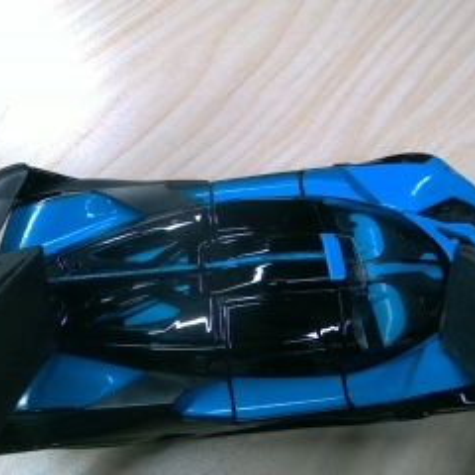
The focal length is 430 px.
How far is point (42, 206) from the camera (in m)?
0.10
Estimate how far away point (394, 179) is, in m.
0.11
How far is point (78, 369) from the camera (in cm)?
8.3
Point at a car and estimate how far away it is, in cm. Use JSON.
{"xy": [246, 289], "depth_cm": 9.3}
